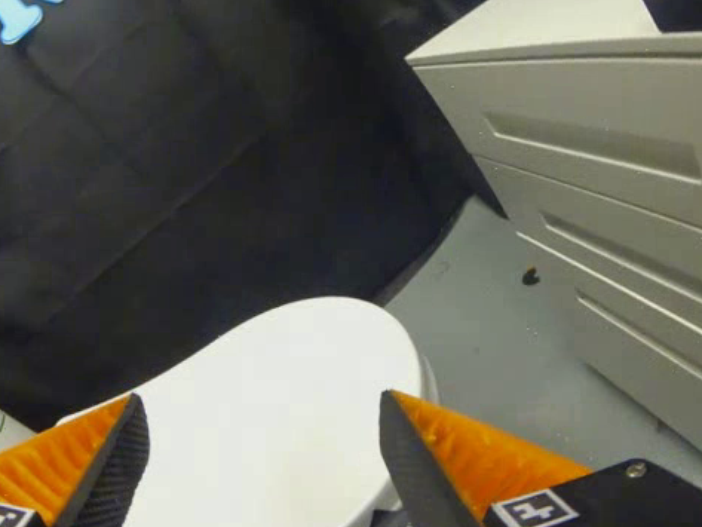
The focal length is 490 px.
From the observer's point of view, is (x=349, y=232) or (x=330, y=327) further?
(x=349, y=232)

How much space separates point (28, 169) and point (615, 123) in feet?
3.448

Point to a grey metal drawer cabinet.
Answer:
[687,195]

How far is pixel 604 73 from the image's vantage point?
23.4cm

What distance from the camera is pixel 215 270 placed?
1.098 m

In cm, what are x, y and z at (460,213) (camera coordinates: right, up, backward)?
(31.8, 15.7, -136.9)

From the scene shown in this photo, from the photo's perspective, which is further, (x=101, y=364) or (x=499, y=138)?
(x=101, y=364)

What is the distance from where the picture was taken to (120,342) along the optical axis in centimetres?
104.0

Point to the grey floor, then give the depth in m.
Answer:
(509, 325), 0.977 m

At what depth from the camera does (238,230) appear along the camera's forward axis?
43.17 inches

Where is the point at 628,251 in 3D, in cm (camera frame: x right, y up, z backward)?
(23.7, 0.2, -36.6)

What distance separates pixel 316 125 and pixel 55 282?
2.446 ft

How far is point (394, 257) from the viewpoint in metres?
1.308

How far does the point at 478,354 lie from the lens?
0.972 m

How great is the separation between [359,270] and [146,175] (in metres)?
0.602

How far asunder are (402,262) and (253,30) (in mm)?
786

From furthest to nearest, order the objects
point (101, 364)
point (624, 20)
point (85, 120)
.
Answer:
1. point (101, 364)
2. point (85, 120)
3. point (624, 20)

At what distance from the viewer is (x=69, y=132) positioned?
87.8 centimetres

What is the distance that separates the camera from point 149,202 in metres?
0.992
